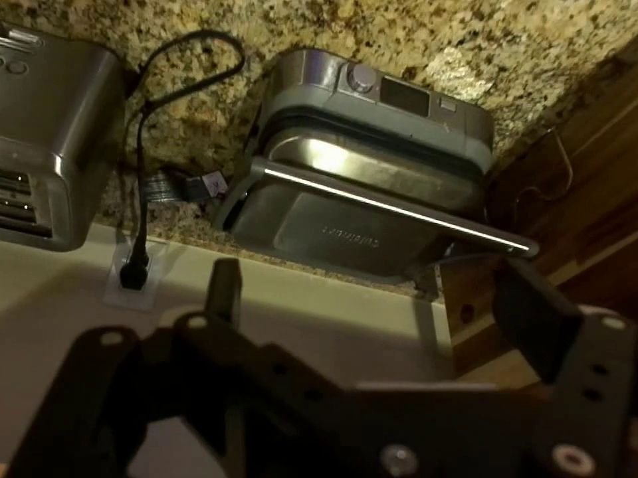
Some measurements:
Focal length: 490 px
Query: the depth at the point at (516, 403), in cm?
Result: 9.6
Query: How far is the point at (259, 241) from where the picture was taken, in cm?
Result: 65.6
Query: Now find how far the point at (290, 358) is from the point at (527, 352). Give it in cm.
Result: 8.4
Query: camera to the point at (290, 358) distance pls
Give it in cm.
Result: 9.6
